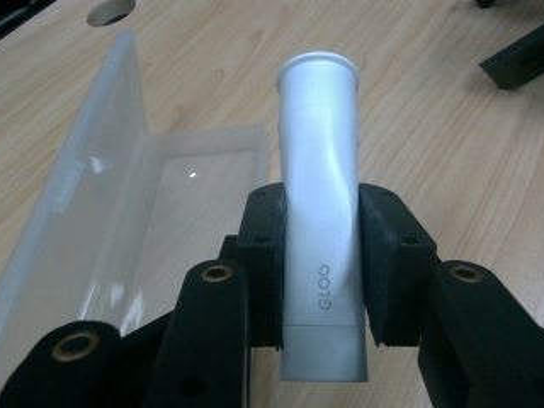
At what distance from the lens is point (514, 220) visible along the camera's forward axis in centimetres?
16.7

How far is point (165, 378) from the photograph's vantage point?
5.0 cm

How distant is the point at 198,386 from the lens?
0.050 meters

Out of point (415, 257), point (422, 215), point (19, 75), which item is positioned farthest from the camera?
point (19, 75)

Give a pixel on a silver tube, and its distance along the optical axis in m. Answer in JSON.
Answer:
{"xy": [320, 211], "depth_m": 0.090}

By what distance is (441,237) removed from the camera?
0.170 m

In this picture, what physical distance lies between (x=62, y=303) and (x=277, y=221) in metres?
0.096

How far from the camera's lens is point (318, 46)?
0.261 m

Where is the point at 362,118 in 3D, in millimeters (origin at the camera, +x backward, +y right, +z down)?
(-218, 55, -51)

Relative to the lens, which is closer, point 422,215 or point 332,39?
point 422,215

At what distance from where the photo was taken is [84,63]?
1.017 feet

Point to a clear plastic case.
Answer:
[107, 230]

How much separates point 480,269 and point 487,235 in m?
0.112

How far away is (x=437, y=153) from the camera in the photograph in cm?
19.5

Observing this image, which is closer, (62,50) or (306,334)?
(306,334)

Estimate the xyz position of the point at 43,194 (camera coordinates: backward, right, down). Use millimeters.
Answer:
(-116, -71, -3)

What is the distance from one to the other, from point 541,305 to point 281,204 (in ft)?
0.422

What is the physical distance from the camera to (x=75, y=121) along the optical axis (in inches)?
5.23
